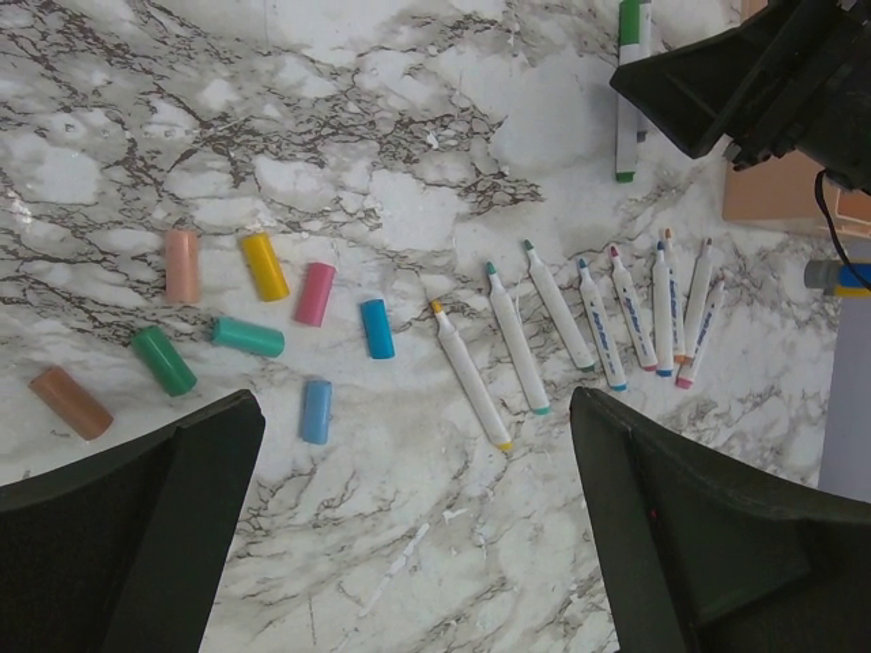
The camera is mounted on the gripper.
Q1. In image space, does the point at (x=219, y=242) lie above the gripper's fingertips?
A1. Yes.

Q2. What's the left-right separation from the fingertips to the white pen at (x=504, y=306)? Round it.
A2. 5 cm right.

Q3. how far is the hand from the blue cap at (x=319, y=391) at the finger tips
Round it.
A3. About 13 cm.

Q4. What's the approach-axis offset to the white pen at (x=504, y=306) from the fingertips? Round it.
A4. About 14 cm.

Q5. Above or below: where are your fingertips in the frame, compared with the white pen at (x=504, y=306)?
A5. Below.

